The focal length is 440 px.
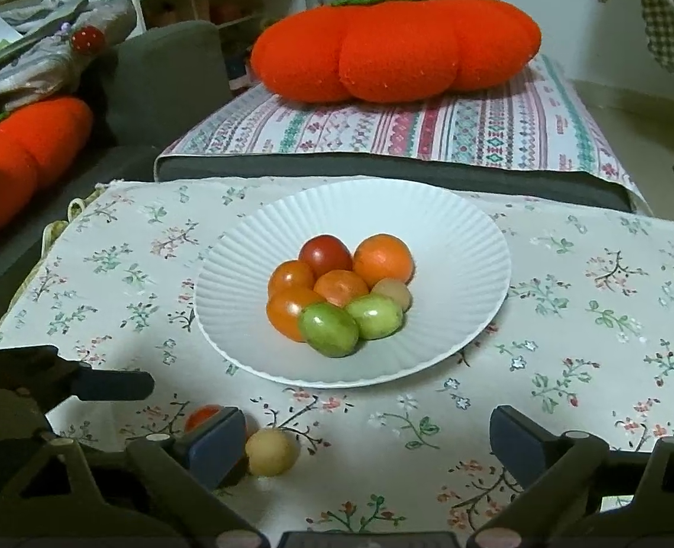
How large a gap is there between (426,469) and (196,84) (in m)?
0.644

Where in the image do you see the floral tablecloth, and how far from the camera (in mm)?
(638, 322), 259 mm

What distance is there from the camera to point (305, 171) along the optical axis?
0.460 m

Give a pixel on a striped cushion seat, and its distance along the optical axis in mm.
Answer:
[431,127], 424 mm

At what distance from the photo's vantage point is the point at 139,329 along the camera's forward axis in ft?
1.065

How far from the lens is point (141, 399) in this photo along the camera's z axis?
249 millimetres

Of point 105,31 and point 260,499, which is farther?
point 105,31

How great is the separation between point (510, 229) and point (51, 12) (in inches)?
36.16

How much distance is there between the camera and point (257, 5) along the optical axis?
170.2cm

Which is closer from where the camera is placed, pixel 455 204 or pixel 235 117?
pixel 455 204

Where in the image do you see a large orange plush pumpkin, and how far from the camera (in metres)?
(395, 47), 0.389 metres

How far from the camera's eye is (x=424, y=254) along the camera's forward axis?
1.041ft

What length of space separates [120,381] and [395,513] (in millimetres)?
172

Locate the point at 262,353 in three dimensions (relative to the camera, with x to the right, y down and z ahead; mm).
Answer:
(-43, 45, 247)

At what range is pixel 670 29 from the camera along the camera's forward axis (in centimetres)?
75.7

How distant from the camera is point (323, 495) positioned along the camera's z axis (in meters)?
0.203

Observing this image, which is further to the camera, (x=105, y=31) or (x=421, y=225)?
(x=105, y=31)

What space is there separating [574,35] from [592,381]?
178.4 centimetres

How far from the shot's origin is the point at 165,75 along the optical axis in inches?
22.64

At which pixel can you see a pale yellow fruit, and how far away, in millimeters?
[271, 452], 211 millimeters

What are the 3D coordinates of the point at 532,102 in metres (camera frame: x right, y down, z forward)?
(0.218, -0.200, 0.441)

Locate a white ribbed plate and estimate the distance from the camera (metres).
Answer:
(448, 257), 0.301 metres
